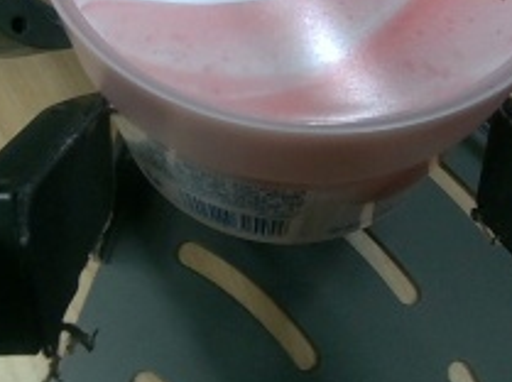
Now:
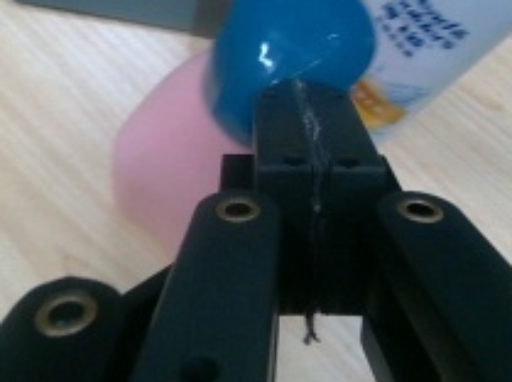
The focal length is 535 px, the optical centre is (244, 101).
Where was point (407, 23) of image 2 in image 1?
out of view
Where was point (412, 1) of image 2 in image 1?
out of view
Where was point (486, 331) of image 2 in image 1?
on the gripper
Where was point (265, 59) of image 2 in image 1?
out of view
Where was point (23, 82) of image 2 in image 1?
out of view
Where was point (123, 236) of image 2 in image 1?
out of view
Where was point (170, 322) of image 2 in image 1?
on the gripper
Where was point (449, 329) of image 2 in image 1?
on the gripper
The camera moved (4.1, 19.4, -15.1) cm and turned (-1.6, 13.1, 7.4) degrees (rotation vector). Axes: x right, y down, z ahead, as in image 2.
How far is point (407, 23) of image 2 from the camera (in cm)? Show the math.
Same point in image 1: out of view, so can't triangulate
Depth by eye ≈ 17.7 cm
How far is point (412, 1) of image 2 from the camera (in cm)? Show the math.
Same point in image 1: out of view, so can't triangulate
Depth by eye ≈ 17.1 cm
